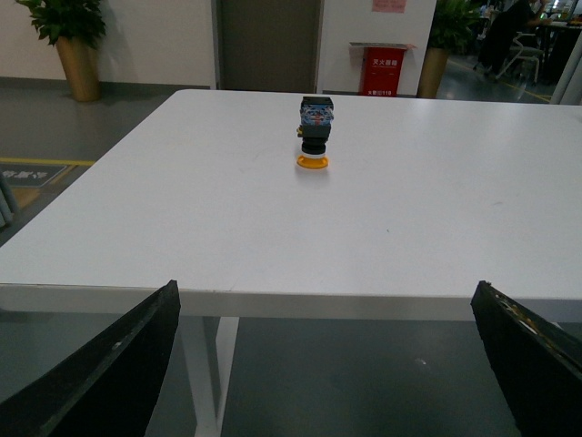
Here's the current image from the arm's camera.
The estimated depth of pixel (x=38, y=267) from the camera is 11 in.
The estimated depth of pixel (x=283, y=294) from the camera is 10 in.
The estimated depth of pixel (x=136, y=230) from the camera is 13 in.
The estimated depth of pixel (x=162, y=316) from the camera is 3 in.
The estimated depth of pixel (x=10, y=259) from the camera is 11 in.
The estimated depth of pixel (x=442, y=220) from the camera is 14 in.
